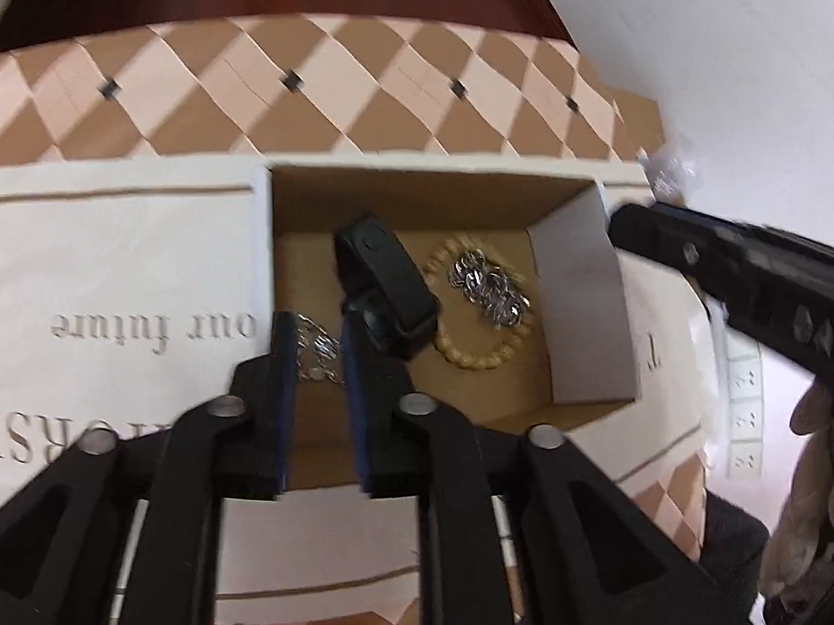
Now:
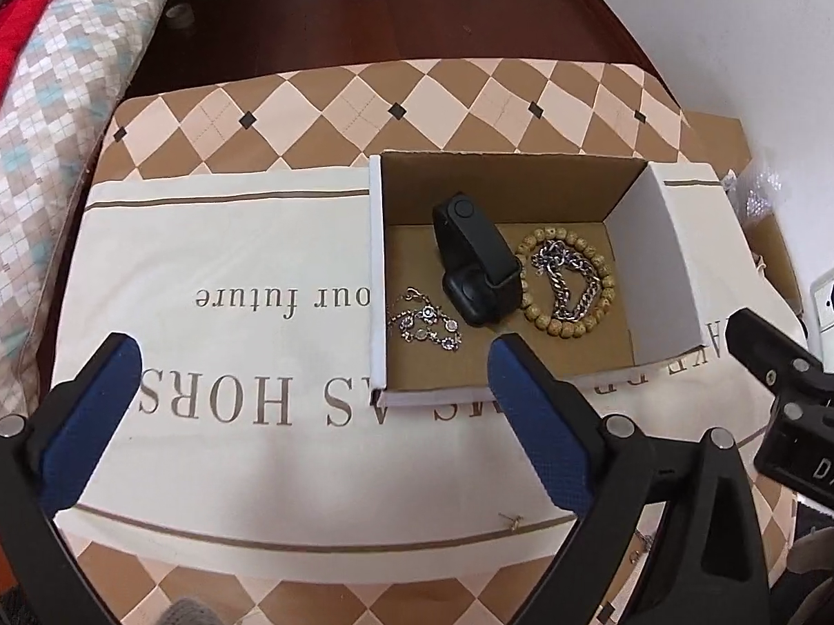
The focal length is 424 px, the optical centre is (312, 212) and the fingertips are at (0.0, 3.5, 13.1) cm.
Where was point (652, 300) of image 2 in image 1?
[579, 335]
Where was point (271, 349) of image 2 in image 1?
[140, 391]
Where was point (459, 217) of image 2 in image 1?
[367, 249]
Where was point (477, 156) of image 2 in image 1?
[392, 171]
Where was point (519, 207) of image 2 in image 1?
[432, 216]
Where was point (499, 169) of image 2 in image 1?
[416, 182]
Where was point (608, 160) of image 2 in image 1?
[544, 178]
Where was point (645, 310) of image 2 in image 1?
[570, 341]
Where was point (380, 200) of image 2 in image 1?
[270, 220]
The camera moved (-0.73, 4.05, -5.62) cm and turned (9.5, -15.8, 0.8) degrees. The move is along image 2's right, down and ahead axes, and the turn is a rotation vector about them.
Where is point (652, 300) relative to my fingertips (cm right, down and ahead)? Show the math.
In image 1: (579, 335)
Lens distortion: too large to triangulate
Estimated depth ~ 19.3 cm
Right of the camera ~ 20.7 cm
Down from the camera ~ 5.4 cm
From the fingertips = (right, down, depth) - fingertips = (20.7, 5.4, 19.3) - (0.0, 3.5, 13.1) = (20.7, 1.9, 6.2) cm
Would closing now pinch that exact spot? no
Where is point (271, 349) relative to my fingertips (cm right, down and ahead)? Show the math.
In image 1: (140, 391)
Lens distortion: too large to triangulate
Estimated depth ~ 24.2 cm
Right of the camera ~ -2.4 cm
Down from the camera ~ 8.1 cm
From the fingertips = (right, down, depth) - fingertips = (-2.4, 8.1, 24.2) - (0.0, 3.5, 13.1) = (-2.4, 4.6, 11.1) cm
Would closing now pinch that exact spot? no
